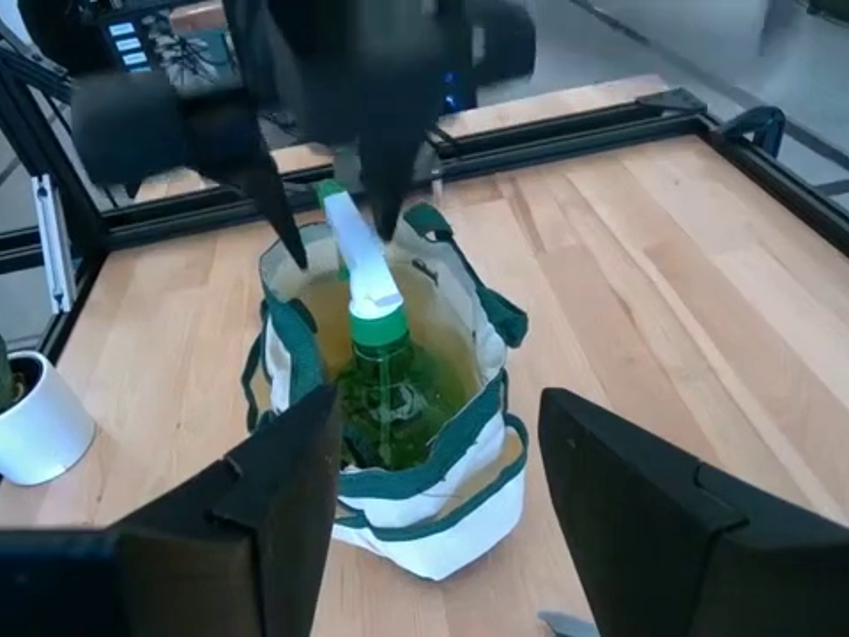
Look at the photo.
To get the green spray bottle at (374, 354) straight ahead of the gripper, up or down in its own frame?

down

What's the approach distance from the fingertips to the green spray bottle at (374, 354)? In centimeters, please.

18.2 centimetres

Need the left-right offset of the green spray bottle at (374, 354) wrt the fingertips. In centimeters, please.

2.1 centimetres to the left

